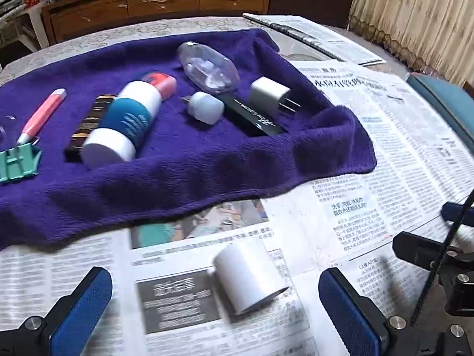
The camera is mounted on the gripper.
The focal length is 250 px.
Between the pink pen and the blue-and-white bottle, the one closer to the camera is the blue-and-white bottle.
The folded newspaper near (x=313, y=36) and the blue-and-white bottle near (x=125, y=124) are 45.2 centimeters apart.
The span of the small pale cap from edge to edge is 3.0 centimeters.
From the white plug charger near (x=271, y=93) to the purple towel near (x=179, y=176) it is 11.8 centimeters.
